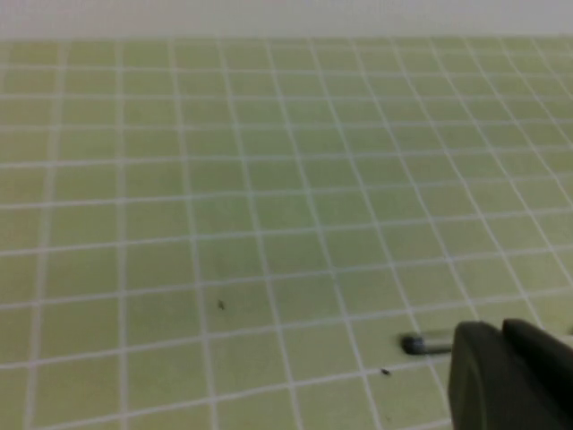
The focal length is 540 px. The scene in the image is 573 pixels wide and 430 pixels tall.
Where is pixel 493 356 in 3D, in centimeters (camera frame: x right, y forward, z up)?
(3.6, 9.4, -2.2)

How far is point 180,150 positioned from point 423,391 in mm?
240

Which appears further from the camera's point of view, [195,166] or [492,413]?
[195,166]

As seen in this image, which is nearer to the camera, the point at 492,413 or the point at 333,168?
the point at 492,413

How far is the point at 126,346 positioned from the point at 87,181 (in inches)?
5.13

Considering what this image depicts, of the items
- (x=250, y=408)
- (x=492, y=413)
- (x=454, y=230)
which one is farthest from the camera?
(x=454, y=230)

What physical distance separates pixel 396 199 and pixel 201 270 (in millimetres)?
164

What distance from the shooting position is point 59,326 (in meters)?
0.307

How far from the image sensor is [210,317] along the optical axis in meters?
0.324

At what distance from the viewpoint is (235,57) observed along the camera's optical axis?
50.0 cm

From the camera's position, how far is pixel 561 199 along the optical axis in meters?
0.453

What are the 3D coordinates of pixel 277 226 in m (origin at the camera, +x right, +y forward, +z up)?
(-0.005, 0.378, 0.001)

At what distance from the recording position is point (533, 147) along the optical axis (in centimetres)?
49.0

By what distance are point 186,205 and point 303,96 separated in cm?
16.6

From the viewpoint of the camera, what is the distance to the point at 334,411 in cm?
30.3

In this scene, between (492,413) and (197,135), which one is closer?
(492,413)

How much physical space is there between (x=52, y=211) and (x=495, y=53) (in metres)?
0.471

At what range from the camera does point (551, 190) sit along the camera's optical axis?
1.500 ft

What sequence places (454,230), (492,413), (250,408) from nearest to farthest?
1. (492,413)
2. (250,408)
3. (454,230)

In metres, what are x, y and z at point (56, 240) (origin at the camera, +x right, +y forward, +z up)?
(-0.142, 0.342, -0.008)

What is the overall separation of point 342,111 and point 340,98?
0.057 feet

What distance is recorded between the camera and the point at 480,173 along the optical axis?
0.454m

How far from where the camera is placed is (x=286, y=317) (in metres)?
0.333
